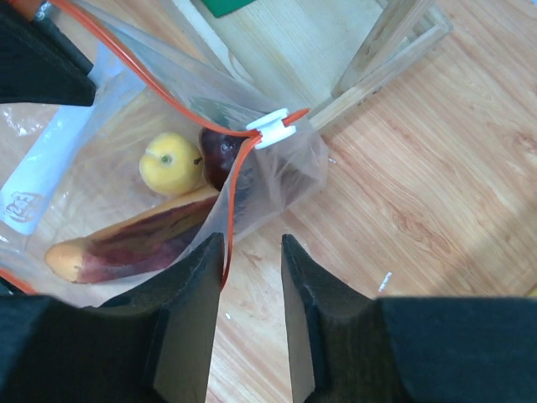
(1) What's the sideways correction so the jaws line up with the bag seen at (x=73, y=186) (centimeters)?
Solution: left: 21.5 cm
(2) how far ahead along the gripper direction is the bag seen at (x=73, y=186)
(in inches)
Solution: 6.7 in
